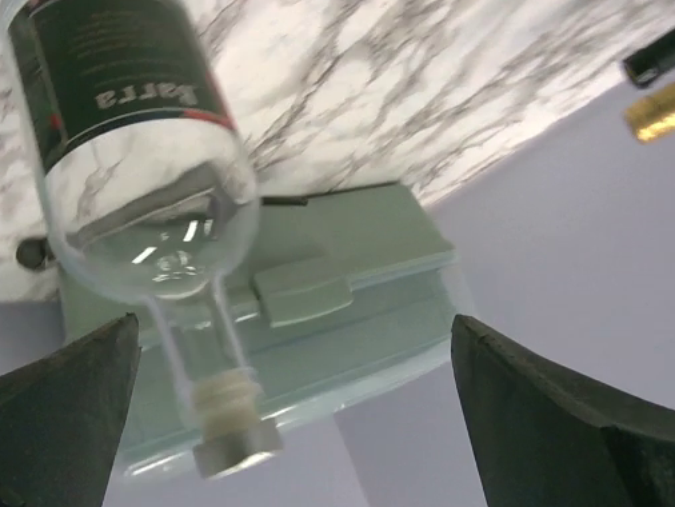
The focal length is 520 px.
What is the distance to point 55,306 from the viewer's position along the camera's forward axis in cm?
59.2

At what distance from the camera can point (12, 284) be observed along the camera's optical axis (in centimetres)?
49.4

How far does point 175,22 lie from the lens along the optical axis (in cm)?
23.2

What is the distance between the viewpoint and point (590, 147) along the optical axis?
0.688m

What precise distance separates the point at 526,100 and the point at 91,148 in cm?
51.4

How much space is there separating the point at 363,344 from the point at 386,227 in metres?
0.138

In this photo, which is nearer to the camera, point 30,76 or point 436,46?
point 30,76

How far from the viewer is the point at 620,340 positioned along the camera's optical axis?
0.664m

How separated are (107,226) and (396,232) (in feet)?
1.380

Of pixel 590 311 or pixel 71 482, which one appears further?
pixel 590 311

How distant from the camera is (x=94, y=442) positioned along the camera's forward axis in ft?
0.369

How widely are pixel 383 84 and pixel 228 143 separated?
259 millimetres

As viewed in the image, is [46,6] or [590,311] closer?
[46,6]

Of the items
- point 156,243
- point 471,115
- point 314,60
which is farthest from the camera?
point 471,115

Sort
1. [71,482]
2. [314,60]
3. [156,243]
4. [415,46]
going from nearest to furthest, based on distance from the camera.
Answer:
[71,482] → [156,243] → [314,60] → [415,46]

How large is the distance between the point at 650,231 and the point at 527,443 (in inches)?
25.88

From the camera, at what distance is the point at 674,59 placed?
407 mm

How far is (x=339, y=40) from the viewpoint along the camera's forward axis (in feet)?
1.224

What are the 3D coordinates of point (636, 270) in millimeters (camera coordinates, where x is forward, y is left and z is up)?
(656, -369, -20)

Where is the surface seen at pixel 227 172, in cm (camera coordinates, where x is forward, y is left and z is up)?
(21.8, 4.6, 3.4)

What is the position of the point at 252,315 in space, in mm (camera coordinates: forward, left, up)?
(480, 79, -57)

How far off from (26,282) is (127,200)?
1.254ft

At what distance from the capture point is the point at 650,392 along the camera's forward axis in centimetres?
64.5
